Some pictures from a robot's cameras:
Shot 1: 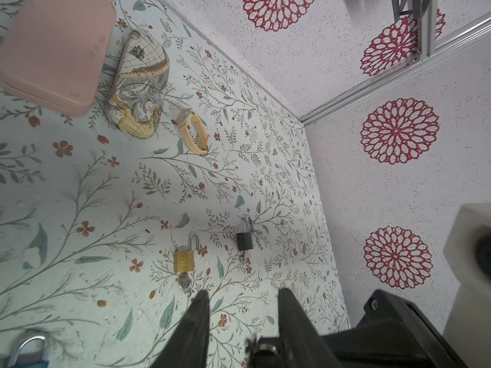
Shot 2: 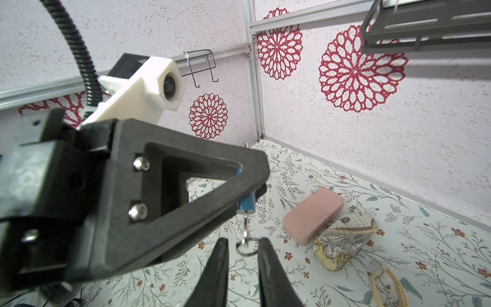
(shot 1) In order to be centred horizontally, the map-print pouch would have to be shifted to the right.
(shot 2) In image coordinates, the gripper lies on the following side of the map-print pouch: left.
